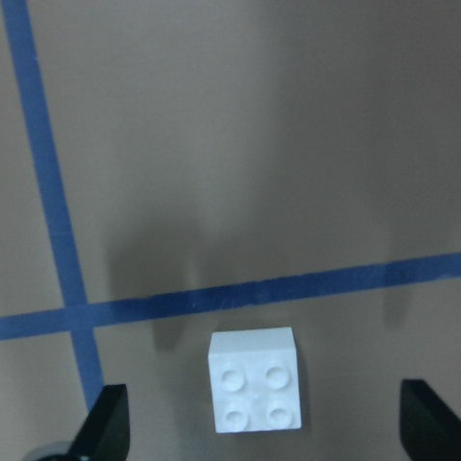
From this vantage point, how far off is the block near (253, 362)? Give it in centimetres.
It's roughly 16.0 cm from the lens.
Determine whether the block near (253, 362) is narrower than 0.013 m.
No.
